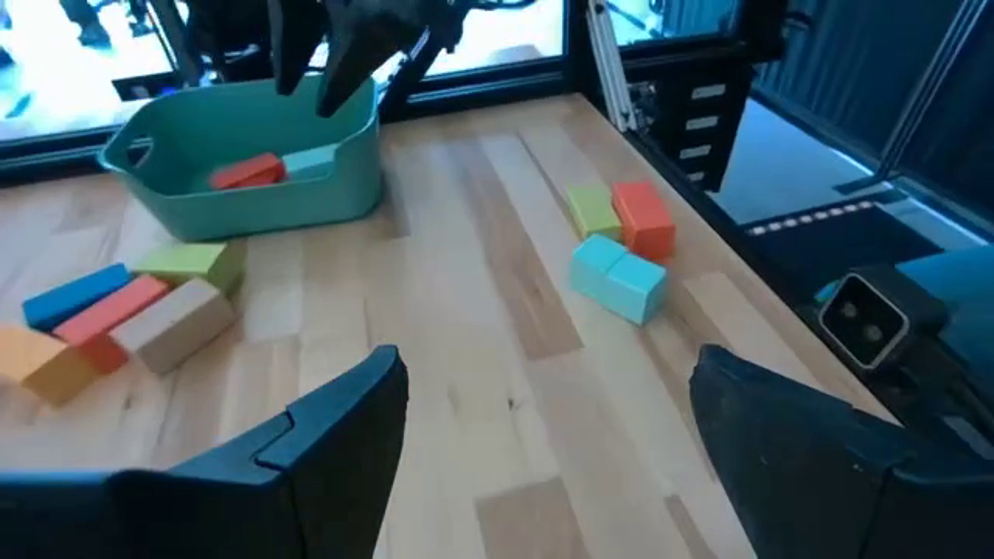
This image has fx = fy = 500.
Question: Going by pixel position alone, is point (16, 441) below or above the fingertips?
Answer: Below.

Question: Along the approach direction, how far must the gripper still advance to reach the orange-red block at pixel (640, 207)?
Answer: Roughly 11.0 in.

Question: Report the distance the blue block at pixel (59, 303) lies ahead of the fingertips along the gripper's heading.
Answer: Roughly 8.1 in.

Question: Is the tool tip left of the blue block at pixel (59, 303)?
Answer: No

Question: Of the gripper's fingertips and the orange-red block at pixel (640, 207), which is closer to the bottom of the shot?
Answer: The gripper's fingertips.

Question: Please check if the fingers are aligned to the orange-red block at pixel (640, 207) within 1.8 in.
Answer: No

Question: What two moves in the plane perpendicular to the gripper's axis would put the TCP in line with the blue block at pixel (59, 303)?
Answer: 11.9 in left / 2.7 in down.

